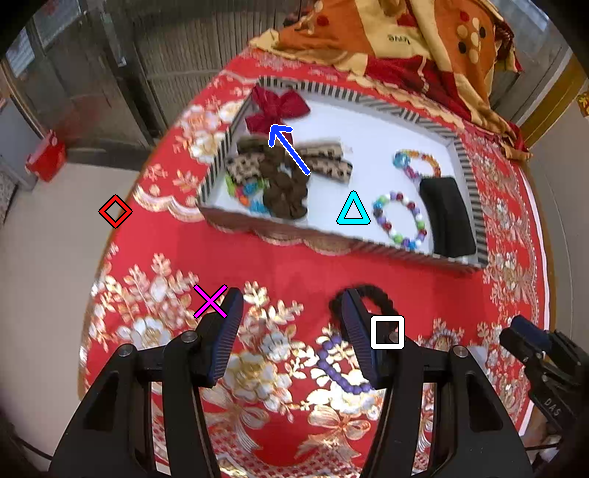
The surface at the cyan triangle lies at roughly 24.2 cm from the camera.
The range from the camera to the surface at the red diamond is 107.0 cm.
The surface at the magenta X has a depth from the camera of 20.0 cm.
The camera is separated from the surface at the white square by 8.1 cm.
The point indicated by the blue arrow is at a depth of 25.5 cm.
